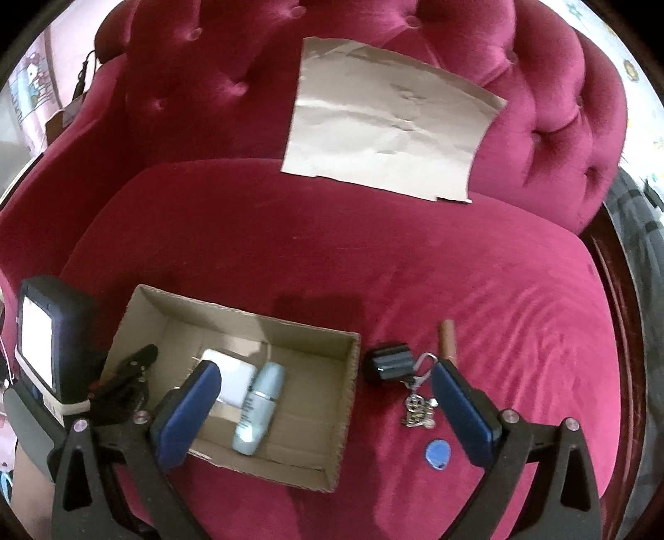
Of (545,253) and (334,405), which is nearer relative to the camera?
(334,405)

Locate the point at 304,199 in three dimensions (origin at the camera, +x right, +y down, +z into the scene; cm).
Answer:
(-3.3, -12.6, 35.1)

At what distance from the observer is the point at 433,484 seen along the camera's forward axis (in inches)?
7.19

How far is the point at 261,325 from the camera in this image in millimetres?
205

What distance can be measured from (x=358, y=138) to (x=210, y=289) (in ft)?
1.025

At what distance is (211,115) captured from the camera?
36.0cm

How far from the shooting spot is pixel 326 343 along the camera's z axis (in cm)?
21.0

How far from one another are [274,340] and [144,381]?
129mm

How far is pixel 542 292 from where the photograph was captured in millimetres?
288

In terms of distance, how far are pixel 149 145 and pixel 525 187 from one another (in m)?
0.793

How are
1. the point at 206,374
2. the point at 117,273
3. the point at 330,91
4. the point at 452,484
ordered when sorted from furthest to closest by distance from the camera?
the point at 330,91 > the point at 117,273 > the point at 452,484 > the point at 206,374

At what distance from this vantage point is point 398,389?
0.232 m

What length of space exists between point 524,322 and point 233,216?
430 millimetres

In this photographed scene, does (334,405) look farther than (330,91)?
No

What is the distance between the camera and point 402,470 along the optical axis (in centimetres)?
19.3

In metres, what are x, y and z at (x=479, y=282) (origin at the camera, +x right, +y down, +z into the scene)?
(0.199, -0.007, 0.293)

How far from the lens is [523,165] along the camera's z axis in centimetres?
33.3

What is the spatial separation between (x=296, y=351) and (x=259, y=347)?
0.124 ft

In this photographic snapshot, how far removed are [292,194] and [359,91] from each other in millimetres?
194

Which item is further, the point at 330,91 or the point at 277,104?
the point at 277,104

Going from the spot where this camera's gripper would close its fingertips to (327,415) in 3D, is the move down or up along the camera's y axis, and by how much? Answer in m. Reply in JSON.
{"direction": "down", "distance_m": 0.082}

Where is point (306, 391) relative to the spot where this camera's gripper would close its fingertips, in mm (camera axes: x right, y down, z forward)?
(-21, 62, 97)

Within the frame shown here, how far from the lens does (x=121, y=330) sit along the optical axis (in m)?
0.178

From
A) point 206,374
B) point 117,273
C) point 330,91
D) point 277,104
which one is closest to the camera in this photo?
point 206,374

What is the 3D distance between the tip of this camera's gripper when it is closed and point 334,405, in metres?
0.118

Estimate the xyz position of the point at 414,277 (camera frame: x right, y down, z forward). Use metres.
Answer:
(0.104, -0.012, 0.294)

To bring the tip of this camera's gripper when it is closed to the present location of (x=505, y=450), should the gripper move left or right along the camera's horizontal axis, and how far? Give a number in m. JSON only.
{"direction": "right", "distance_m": 0.050}
